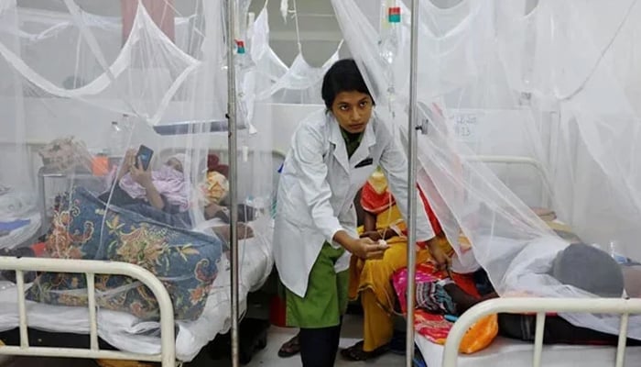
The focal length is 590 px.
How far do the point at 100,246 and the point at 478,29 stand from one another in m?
1.33

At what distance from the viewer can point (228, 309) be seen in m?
2.01

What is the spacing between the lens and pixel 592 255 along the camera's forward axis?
1.68 m

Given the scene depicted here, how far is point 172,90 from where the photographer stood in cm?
197

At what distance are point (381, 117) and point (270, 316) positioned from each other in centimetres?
140

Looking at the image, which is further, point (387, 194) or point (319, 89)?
point (319, 89)

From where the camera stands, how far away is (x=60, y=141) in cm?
202

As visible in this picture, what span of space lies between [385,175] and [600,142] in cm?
77

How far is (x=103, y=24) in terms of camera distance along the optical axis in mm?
2033

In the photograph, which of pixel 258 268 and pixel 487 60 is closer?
pixel 487 60

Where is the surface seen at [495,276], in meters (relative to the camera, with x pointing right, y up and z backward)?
(0.53, -0.28, -1.78)

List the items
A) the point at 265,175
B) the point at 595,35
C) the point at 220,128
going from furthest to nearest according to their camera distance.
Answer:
the point at 265,175
the point at 220,128
the point at 595,35

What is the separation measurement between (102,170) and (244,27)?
1.05 metres

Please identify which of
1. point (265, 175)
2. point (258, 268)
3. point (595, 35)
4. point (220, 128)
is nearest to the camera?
point (595, 35)

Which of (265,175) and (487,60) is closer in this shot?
(487,60)

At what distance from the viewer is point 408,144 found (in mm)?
1800

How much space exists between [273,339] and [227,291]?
1.03 metres

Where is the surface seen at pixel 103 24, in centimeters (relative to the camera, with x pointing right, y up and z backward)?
(-75, 55, -203)

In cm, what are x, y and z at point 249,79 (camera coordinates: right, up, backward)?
(-36, 53, -298)

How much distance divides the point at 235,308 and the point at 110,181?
57cm

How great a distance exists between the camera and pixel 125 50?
6.58 feet

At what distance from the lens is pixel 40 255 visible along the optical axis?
1.87m

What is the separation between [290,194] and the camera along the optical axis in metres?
2.19
